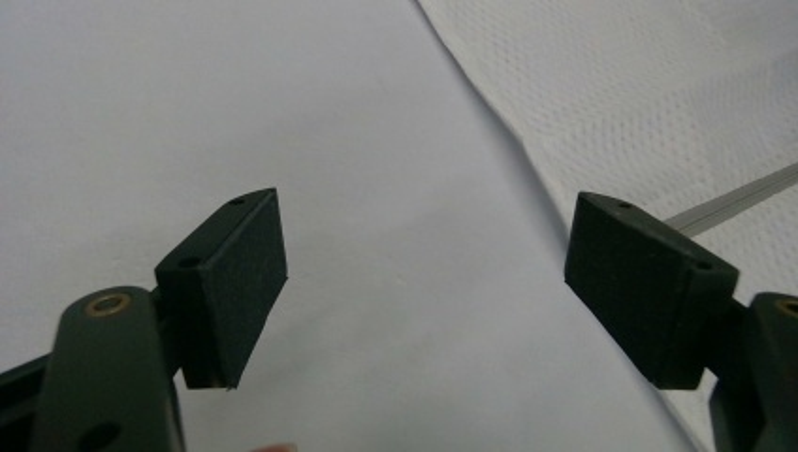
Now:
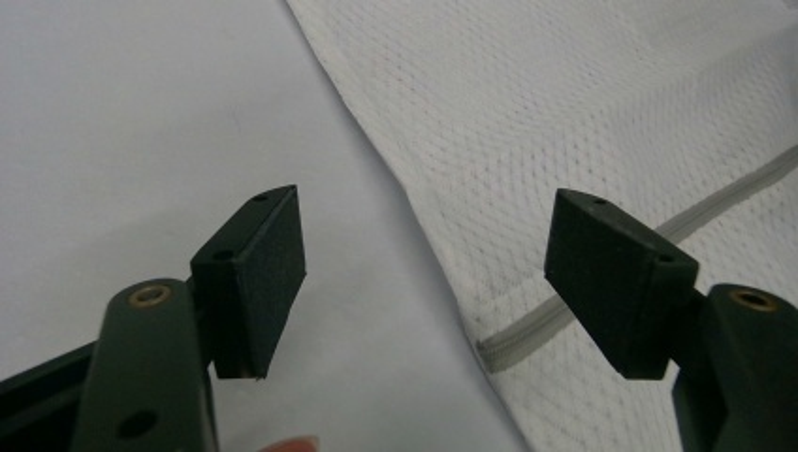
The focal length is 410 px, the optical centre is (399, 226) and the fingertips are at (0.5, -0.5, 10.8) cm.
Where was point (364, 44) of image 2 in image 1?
[476, 32]
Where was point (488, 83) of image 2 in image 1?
[579, 67]
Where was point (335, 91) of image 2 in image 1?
[458, 66]
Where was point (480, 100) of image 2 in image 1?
[574, 79]
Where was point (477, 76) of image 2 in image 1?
[569, 60]
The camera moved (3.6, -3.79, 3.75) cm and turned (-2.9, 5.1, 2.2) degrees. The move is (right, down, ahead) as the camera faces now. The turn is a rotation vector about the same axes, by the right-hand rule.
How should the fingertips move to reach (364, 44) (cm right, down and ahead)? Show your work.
Match in image 1: (476, 32)
Lens distortion: small
With the camera's turn undone = (476, 32) rotated by (2.9, -5.1, -2.2) degrees = (432, 6)
Parallax in x = 432 − 364 = 68 px
Pixels from centre = 432 − 399 = 33 px
Depth = (focal length × move right − pixels from centre × move ahead) / parallax = (410 × 3.6 − 33 × 3.75) / 68 = (1476 − 123.75) / 68 = 1352.25 / 68 = 19.9 cm
Right of the camera = (x − centre x) × depth / focal length = (364 − 399) × 19.9 / 410 = -1.7 cm
Down from the camera = (y − centre y) × depth / focal length = (44 − 226) × 19.9 / 410 = -8.8 cm
From the fingertips = (right, down, depth) − fingertips = (-1.7, -8.8, 19.9) − (0.5, -0.5, 10.8) = (-2.2, -8.3, 9.1) cm
Would the fingertips close on that exact spot? no
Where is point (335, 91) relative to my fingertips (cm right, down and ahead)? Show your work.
Match in image 1: (458, 66)
Lens distortion: small
With the camera's turn undone = (458, 66) rotated by (2.9, -5.1, -2.2) degrees = (415, 42)
Parallax in x = 415 − 335 = 80 px
Pixels from centre = 415 − 399 = 16 px
Depth = (focal length × move right − pixels from centre × move ahead) / parallax = (410 × 3.6 − 16 × 3.75) / 80 = (1476 − 60) / 80 = 1416 / 80 = 17.7 cm
Right of the camera = (x − centre x) × depth / focal length = (335 − 399) × 17.7 / 410 = -2.8 cm
Down from the camera = (y − centre y) × depth / focal length = (91 − 226) × 17.7 / 410 = -5.8 cm
From the fingertips = (right, down, depth) − fingertips = (-2.8, -5.8, 17.7) − (0.5, -0.5, 10.8) = (-3.3, -5.3, 6.9) cm
Would the fingertips close on that exact spot? no
